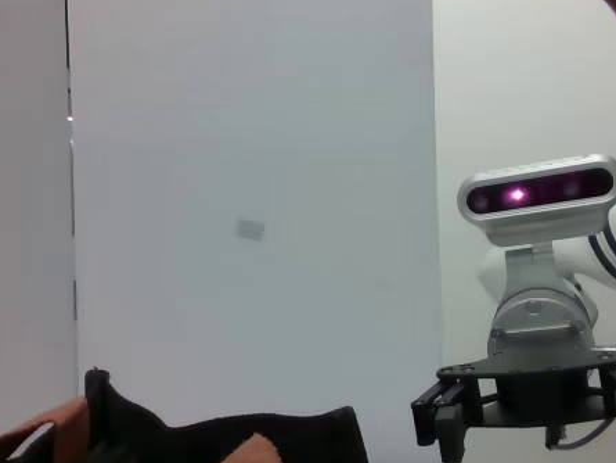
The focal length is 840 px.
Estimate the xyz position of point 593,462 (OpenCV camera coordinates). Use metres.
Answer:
(0.561, 0.455, 1.678)

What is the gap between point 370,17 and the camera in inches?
30.35

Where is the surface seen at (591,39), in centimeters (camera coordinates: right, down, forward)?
(56.9, -38.5, 171.3)

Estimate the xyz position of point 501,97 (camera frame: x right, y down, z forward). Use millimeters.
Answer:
(397, -275, 1742)

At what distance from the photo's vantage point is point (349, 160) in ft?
2.554

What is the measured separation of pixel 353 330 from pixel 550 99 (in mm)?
1105

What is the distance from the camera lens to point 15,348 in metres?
0.719

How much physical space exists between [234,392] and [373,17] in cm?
37.3

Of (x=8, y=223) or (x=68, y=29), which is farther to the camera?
(x=68, y=29)

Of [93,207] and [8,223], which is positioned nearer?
[8,223]

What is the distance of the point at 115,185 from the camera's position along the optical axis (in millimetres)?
804

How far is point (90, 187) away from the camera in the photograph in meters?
0.805

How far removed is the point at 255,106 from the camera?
2.588ft

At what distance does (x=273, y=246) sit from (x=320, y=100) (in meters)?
0.142

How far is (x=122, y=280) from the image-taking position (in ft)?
2.656

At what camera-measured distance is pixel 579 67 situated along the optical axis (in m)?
1.717

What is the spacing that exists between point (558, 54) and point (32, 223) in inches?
50.51

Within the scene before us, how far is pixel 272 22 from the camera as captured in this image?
2.571ft

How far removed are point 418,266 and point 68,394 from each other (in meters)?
0.351

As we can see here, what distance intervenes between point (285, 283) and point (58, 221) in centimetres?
21.7
